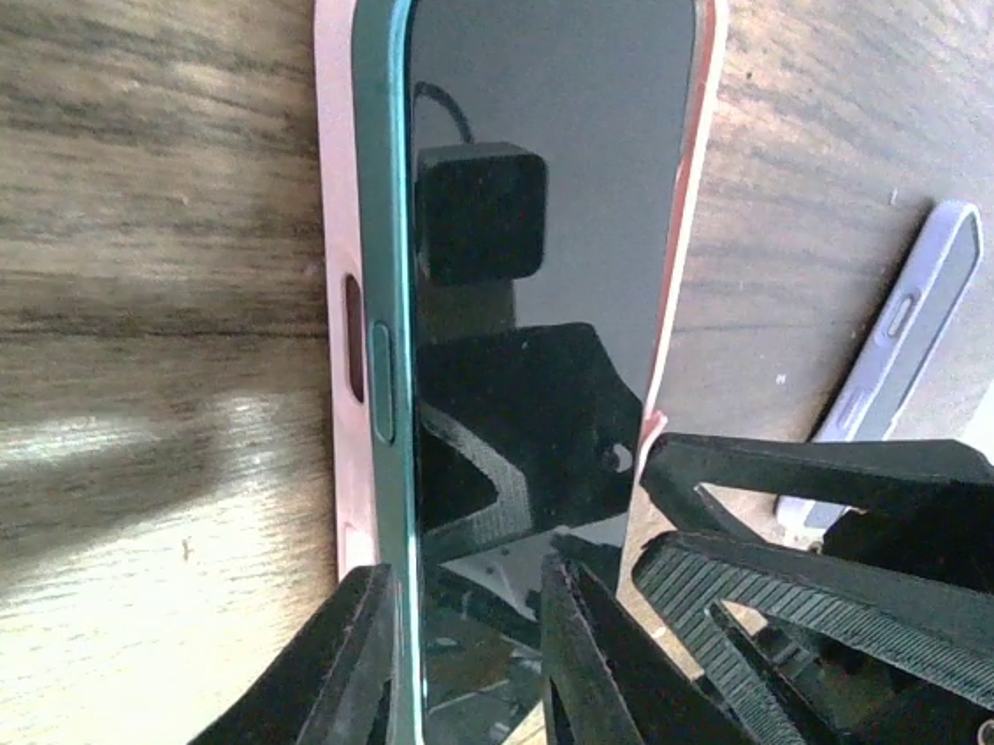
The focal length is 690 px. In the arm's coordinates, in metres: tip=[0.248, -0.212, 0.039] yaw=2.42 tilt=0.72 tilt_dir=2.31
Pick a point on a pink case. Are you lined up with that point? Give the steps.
Pink case: pixel (355, 452)
Spot straight below the gripper: (409, 548)
Offset right in the image ≈ -0.001 m
Offset up in the image ≈ 0.014 m
Image right, in the arm's axes = (cos(yaw), sin(yaw)) = (cos(2.42), sin(2.42)) = (-0.751, 0.661)
Image up, in the arm's axes = (-sin(yaw), cos(yaw)) = (-0.661, -0.751)
Move = offset right · image right + offset up · image up = -0.001 · (-0.751, 0.661) + 0.014 · (-0.661, -0.751) = (-0.009, -0.011) m
Target = tip + move = (0.248, -0.212) + (-0.009, -0.011) = (0.239, -0.223) m
Length of the move = √((-0.009)² + (-0.011)²) = 0.014 m
Lined up (within 0.02 m)? 0.014 < 0.02, so yes
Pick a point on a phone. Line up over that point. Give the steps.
Phone: pixel (943, 259)
Spot straight below the gripper: (409, 548)
Offset right in the image ≈ 0.268 m
Offset up in the image ≈ -0.026 m (measured parallel to the ground, though from here the point appears above the landing spot)
Image right, in the arm's axes = (cos(yaw), sin(yaw)) = (cos(2.42), sin(2.42)) = (-0.751, 0.661)
Image up, in the arm's axes = (-sin(yaw), cos(yaw)) = (-0.661, -0.751)
Move = offset right · image right + offset up · image up = 0.268 · (-0.751, 0.661) + (-0.026) · (-0.661, -0.751) = (-0.184, 0.197) m
Target = tip + move = (0.248, -0.212) + (-0.184, 0.197) = (0.064, -0.015) m
Length of the move = √((-0.184)² + 0.197²) = 0.270 m
Lined up to begin with (within 0.02 m)? 0.270 ≥ 0.02, so no
